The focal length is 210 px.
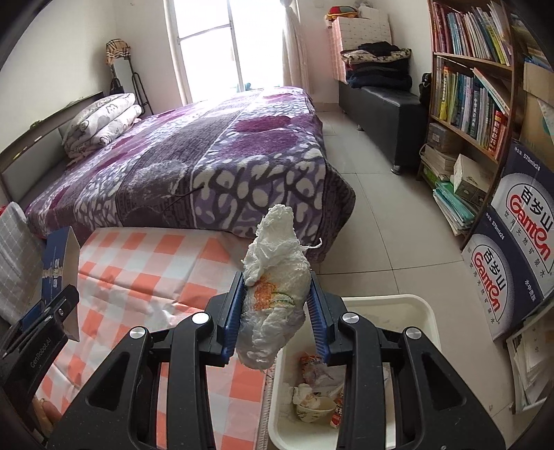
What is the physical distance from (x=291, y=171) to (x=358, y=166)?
0.826 metres

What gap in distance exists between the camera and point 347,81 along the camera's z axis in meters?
1.257

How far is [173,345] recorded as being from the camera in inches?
2.21

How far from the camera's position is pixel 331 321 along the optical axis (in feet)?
0.244

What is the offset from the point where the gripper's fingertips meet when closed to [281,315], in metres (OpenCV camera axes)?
(0.001, 0.004, -0.039)

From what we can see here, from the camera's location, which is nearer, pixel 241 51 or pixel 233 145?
pixel 233 145

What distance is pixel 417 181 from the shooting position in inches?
36.26

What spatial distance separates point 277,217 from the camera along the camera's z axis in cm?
11.3

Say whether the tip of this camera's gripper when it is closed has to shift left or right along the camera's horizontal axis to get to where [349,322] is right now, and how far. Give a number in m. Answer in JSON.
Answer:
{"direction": "right", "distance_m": 0.026}

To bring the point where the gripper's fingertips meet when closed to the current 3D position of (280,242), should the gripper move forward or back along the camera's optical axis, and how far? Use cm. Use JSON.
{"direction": "back", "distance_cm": 2.1}

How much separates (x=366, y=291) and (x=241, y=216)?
16.12 inches

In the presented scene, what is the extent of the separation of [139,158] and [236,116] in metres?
0.405

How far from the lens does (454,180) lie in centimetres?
58.3

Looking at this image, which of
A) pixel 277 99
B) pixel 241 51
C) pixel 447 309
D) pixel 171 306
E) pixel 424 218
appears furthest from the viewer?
pixel 241 51

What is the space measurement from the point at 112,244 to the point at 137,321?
0.845 feet

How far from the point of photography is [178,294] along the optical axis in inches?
12.07

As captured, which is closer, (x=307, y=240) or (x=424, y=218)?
(x=307, y=240)

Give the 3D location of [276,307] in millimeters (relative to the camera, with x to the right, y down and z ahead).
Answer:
(0, 37, 93)

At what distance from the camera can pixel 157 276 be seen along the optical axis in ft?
1.098

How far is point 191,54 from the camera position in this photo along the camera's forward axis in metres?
1.717

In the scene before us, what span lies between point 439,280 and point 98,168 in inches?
55.10

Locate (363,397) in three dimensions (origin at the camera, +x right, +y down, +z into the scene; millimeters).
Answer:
(23, 45, 39)

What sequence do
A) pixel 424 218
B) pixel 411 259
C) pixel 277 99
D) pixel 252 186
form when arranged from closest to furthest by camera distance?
pixel 252 186 < pixel 411 259 < pixel 424 218 < pixel 277 99

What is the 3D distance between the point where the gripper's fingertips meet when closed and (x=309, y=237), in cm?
30.7

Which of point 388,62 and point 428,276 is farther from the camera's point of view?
point 388,62

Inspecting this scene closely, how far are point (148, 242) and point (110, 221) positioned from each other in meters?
0.227

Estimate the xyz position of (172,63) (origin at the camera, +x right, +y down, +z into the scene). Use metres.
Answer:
(-1.204, -1.884, 1.705)
